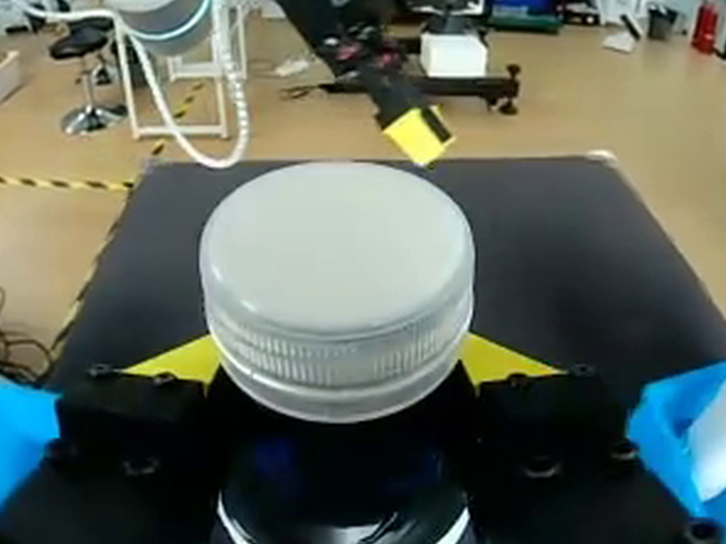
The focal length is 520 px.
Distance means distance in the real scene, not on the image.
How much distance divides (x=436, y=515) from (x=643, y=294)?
1.679ft

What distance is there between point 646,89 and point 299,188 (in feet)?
11.10

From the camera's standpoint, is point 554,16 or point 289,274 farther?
point 554,16

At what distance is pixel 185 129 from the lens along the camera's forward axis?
225.5cm

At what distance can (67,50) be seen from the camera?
6.468 feet

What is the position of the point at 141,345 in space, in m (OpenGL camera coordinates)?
(-0.204, -0.077, -0.456)

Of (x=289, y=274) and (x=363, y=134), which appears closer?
(x=289, y=274)

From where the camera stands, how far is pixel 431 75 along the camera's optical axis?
239.3 centimetres

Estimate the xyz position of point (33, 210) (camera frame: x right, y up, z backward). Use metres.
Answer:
(-1.301, 0.172, -1.761)

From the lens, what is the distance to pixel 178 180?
2.134 ft

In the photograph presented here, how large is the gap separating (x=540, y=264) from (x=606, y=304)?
0.09 metres

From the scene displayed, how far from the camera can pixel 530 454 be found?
0.253 ft

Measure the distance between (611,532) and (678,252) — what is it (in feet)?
2.02

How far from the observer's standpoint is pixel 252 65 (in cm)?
288.2

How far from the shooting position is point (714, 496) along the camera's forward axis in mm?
330

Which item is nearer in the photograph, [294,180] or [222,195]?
[294,180]

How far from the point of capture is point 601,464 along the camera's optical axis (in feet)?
0.24

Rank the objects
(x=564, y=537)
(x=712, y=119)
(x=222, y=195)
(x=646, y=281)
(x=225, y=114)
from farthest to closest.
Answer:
(x=712, y=119) → (x=225, y=114) → (x=222, y=195) → (x=646, y=281) → (x=564, y=537)

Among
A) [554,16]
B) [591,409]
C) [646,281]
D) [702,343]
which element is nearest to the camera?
[591,409]

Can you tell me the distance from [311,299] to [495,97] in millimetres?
2616

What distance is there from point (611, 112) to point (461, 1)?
1.03 m

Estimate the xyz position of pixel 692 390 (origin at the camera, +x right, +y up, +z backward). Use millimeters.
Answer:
(262, -112, -357)

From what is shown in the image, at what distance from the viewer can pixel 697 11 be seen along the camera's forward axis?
10.804ft
